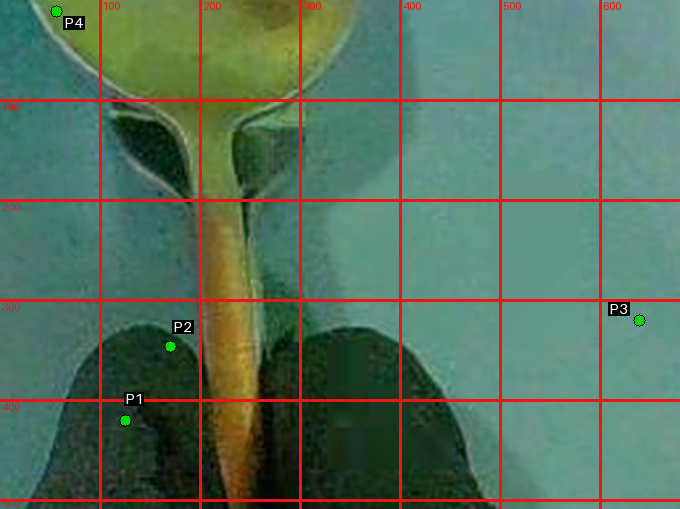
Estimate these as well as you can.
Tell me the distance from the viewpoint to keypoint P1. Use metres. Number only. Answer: 0.079
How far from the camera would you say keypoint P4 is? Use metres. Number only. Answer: 0.109
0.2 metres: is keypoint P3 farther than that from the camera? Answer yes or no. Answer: no
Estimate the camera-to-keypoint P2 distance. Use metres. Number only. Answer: 0.095
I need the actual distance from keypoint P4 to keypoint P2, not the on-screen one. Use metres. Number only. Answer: 0.039
